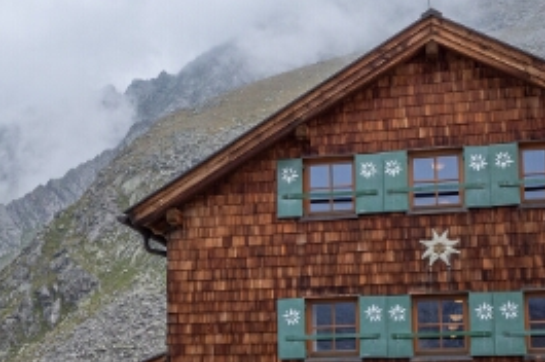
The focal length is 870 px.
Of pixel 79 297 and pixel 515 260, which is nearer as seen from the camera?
pixel 515 260

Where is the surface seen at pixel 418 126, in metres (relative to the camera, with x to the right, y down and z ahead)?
(3.05, -1.11, 19.04)

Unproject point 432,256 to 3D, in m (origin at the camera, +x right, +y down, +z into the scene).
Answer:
(3.25, 1.57, 18.15)

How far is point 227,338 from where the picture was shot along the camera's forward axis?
721 inches

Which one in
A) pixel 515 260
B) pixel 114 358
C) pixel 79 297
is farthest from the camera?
pixel 79 297

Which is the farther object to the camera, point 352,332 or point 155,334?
point 155,334

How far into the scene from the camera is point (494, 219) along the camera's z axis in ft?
59.5

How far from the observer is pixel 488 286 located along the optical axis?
17852 mm

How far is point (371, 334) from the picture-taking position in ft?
58.5

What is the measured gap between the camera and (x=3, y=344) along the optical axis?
71513 mm

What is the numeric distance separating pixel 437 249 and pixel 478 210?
3.71 ft

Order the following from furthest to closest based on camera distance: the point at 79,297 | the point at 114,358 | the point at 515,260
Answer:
the point at 79,297, the point at 114,358, the point at 515,260

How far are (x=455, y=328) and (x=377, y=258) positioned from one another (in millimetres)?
2106

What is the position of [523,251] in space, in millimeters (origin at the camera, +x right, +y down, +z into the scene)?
(4972, 1458, 17924)

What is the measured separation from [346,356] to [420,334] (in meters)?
1.55

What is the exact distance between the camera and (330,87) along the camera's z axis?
19.0 m

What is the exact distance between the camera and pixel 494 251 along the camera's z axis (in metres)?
18.0

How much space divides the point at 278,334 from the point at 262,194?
121 inches

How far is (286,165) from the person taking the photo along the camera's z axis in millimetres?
19089

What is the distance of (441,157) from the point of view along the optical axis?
61.9 ft

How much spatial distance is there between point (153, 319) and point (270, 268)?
1458 inches

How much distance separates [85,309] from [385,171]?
2135 inches

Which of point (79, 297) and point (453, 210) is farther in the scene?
point (79, 297)
